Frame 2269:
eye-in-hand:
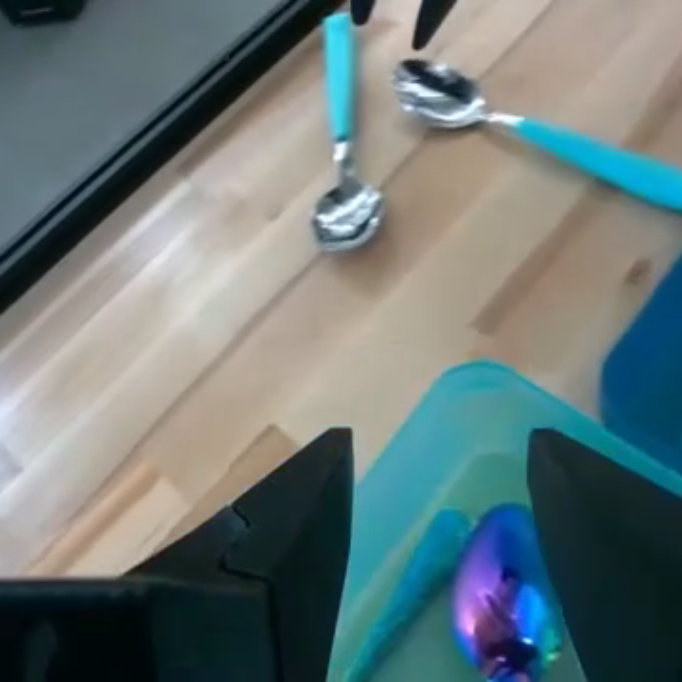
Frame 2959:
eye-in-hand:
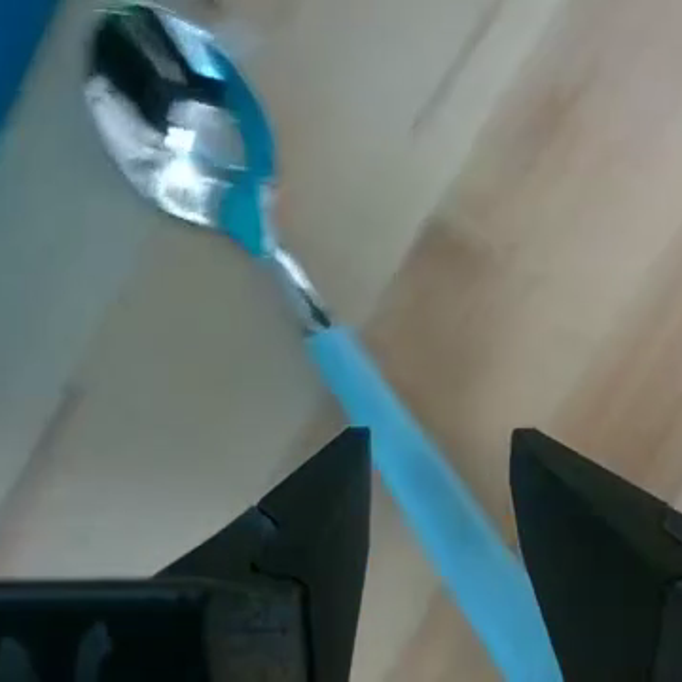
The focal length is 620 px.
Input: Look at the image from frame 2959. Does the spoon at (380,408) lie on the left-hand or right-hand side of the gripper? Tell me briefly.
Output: The spoon at (380,408)? left.
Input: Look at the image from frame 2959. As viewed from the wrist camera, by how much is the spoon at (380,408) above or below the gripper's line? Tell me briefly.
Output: That's 3 mm up, gripper frame.
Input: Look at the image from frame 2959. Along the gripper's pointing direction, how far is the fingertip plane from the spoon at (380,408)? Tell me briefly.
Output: It's 13 mm.
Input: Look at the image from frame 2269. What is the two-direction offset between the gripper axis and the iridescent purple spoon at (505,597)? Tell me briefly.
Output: 32 mm to the right and 102 mm down, then it's aligned.
